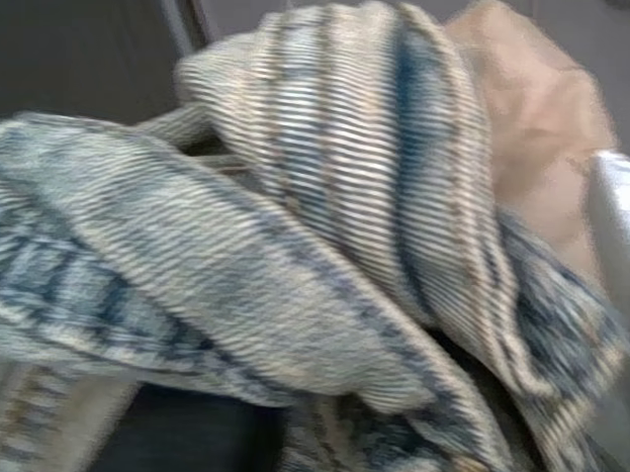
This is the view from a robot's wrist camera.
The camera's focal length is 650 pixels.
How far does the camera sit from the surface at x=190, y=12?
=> Approximately 61.6 cm.
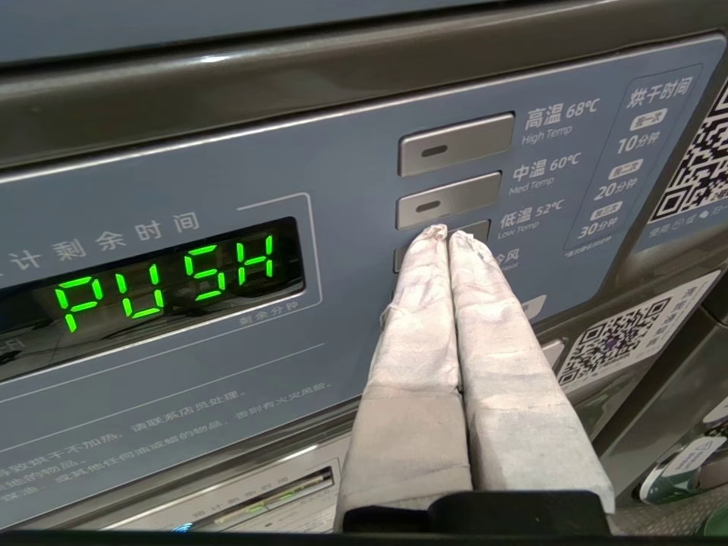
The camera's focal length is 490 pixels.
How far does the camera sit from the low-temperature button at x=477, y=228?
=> Approximately 12.2 cm.
